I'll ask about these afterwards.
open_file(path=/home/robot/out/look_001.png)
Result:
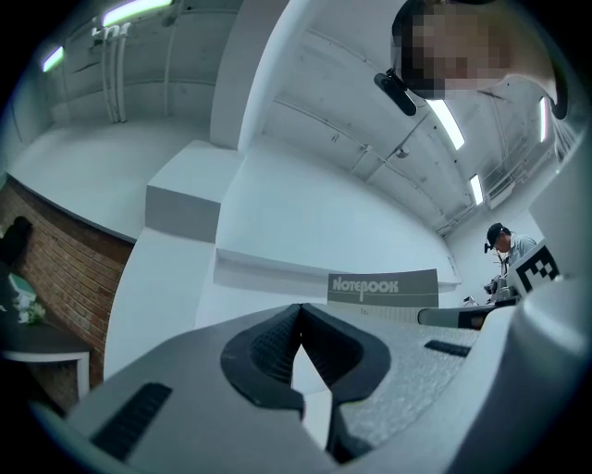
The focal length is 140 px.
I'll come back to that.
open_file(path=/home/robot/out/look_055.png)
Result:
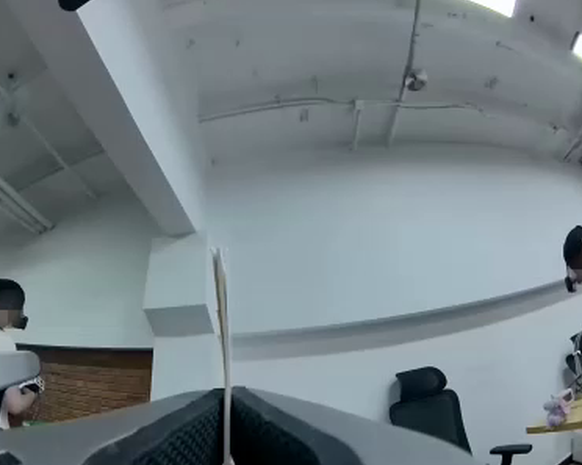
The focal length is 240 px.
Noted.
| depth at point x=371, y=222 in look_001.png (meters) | 1.44 |
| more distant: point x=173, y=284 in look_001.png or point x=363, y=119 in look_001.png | point x=363, y=119 in look_001.png |
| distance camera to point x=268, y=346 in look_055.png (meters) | 1.38 |
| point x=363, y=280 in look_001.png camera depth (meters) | 0.23 |
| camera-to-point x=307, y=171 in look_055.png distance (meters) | 2.13 |
